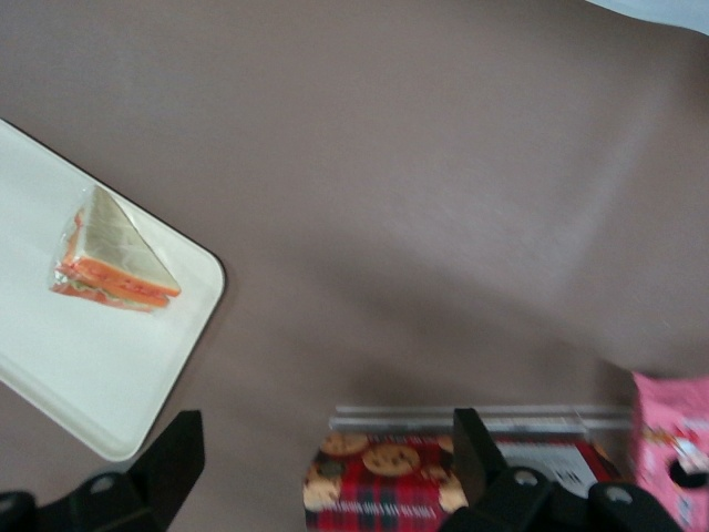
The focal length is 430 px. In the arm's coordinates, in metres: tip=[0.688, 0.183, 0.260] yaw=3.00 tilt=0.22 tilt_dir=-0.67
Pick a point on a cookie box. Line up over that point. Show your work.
Cookie box: at (388, 478)
Where the gripper would land: (404, 314)
Error right in the image ≈ -0.005 m
Error up in the image ≈ -0.113 m
Image right, in the arm's axes = (cos(yaw), sin(yaw)) = (cos(3.00), sin(3.00)) = (-0.990, 0.141)
Image up, in the arm's axes = (-sin(yaw), cos(yaw)) = (-0.141, -0.990)
Move = error right * image right + error up * image up = -0.005 * (-0.990, 0.141) + (-0.113) * (-0.141, -0.990) = (0.021, 0.111) m
Target = tip + move = (0.688, 0.183) + (0.021, 0.111) = (0.709, 0.294) m
Length of the move = sqrt(0.021^2 + 0.111^2) = 0.113 m
Lined up before the move (within 0.02 m)? 0.113 >= 0.02, so no
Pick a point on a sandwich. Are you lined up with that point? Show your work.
Sandwich: at (116, 261)
Where the gripper would land: (404, 314)
Error right in the image ≈ -0.263 m
Error up in the image ≈ 0.059 m
Image right, in the arm's axes = (cos(yaw), sin(yaw)) = (cos(3.00), sin(3.00)) = (-0.990, 0.141)
Image up, in the arm's axes = (-sin(yaw), cos(yaw)) = (-0.141, -0.990)
Move = error right * image right + error up * image up = -0.263 * (-0.990, 0.141) + 0.059 * (-0.141, -0.990) = (0.252, -0.095) m
Target = tip + move = (0.688, 0.183) + (0.252, -0.095) = (0.940, 0.088) m
Length of the move = sqrt(0.252^2 + (-0.095)^2) = 0.269 m
Lined up (within 0.02 m)? 0.269 >= 0.02, so no
